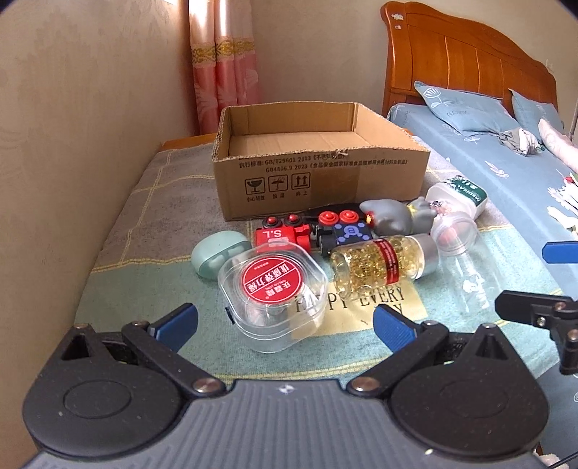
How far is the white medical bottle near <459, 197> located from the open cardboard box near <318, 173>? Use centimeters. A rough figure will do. Around 17 centimeters.
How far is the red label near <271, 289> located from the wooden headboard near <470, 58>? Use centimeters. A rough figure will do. Around 181 centimeters.
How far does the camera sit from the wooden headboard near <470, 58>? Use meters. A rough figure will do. Around 1.04 meters.
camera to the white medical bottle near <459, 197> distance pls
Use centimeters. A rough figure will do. Around 27 centimeters.
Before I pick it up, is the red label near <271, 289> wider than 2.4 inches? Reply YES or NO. NO.
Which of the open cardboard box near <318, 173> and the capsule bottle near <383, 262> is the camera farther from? The open cardboard box.
